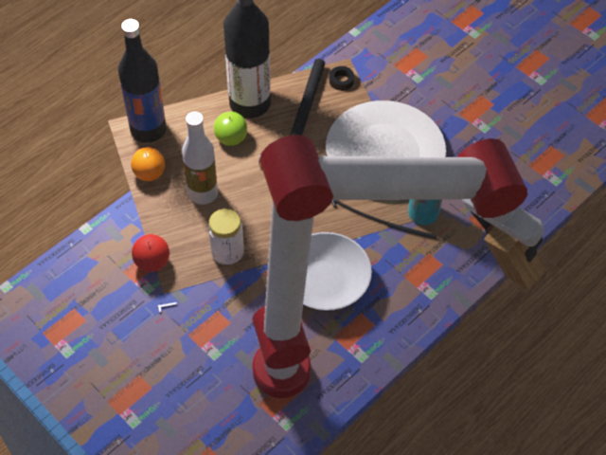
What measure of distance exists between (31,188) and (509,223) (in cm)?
185.1

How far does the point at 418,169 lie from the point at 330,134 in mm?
737

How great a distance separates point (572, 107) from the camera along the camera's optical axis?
2.254m

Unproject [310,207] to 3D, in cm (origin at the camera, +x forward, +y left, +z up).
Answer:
(141.5, -0.9, 2.7)

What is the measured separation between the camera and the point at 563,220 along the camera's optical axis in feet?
6.878

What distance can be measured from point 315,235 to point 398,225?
170 mm

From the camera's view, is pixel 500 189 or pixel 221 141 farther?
pixel 221 141

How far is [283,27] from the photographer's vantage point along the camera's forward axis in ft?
11.377

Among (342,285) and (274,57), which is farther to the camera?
(274,57)

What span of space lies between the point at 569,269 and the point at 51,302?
1.566 metres

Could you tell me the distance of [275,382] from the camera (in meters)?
1.859

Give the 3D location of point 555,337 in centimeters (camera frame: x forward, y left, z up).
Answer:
(285.6, -67.6, -29.6)

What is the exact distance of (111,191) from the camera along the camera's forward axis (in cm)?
310.4

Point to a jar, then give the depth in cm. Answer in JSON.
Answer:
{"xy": [225, 236], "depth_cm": 194.5}

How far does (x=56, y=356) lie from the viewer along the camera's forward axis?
1.920 m

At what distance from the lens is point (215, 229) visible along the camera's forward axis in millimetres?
1945

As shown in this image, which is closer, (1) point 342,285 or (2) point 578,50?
(1) point 342,285

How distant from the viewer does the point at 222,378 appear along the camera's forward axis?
1900 millimetres
